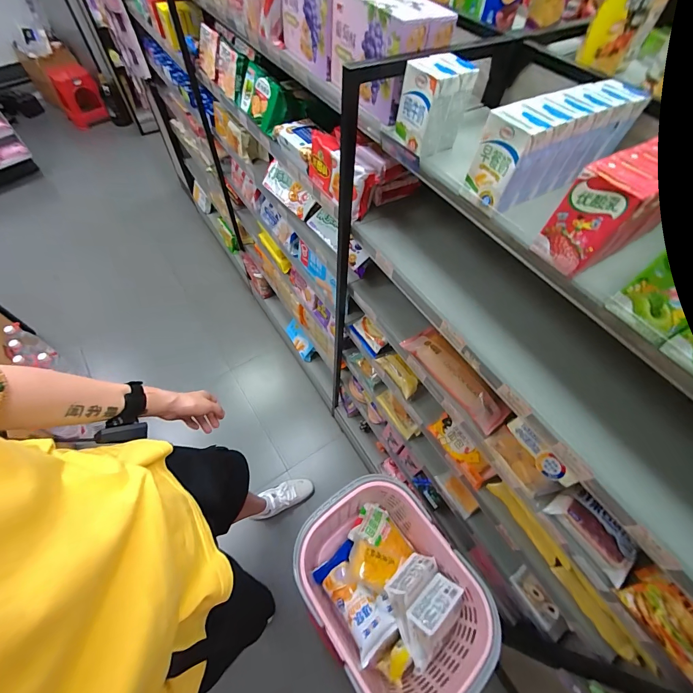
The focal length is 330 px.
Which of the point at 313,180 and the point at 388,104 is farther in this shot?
the point at 313,180

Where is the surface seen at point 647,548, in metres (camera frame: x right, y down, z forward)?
(0.377, 0.254, 0.416)

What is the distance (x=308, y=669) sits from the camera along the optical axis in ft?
4.039

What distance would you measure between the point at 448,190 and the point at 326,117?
0.474m

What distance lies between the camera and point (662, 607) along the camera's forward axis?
0.463 metres

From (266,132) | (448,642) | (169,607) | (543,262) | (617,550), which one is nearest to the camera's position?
(169,607)

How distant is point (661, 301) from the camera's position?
0.336m

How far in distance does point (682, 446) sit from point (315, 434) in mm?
1979

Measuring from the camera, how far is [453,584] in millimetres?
778

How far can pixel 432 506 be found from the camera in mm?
1086

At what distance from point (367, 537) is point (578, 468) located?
577 millimetres

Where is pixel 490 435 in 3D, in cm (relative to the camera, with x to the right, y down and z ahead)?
(27.3, 16.9, 62.7)

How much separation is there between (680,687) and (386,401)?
743 millimetres

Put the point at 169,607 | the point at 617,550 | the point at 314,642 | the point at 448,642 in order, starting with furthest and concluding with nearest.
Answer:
the point at 314,642 → the point at 448,642 → the point at 617,550 → the point at 169,607

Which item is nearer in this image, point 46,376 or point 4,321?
point 46,376

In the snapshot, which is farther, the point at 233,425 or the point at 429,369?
the point at 233,425

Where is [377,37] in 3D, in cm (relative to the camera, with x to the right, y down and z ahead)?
(4.9, -49.0, 52.6)

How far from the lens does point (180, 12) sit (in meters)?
1.160

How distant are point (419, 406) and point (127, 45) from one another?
215.4 centimetres

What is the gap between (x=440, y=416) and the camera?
0.829m

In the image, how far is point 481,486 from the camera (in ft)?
2.484

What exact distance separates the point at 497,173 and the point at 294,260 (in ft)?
2.783

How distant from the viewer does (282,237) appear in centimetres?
117.6
